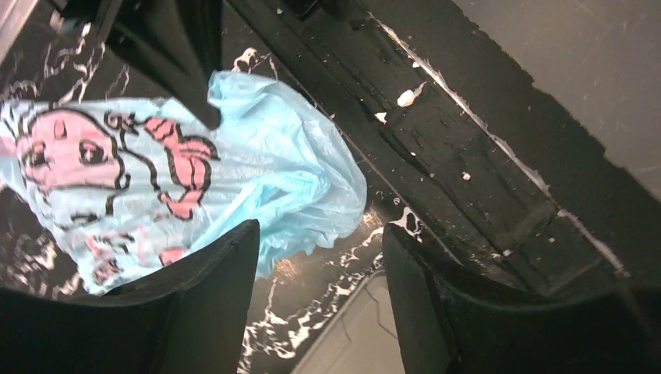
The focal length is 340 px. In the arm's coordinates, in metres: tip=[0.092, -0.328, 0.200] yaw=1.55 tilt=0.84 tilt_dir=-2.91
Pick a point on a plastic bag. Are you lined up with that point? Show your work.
Plastic bag: at (139, 183)
Where the gripper would land, going straight down: (352, 208)
Offset right in the picture ≈ -0.165 m
Offset up in the picture ≈ 0.015 m
Picture right, in the arm's axes = (cos(yaw), sin(yaw)) = (cos(1.55), sin(1.55)) = (0.021, 1.000)
Picture up, in the arm's axes = (-sin(yaw), cos(yaw)) = (-1.000, 0.021)
Move = offset right × picture right + offset up × picture up = -0.165 × (0.021, 1.000) + 0.015 × (-1.000, 0.021) = (-0.018, -0.165) m
Goal = tip + move = (0.092, -0.328) + (-0.018, -0.165) = (0.074, -0.493) m
Distance to move = √((-0.018)² + (-0.165)²) = 0.166 m
Lined up (within 0.02 m)? 0.166 ≥ 0.02, so no
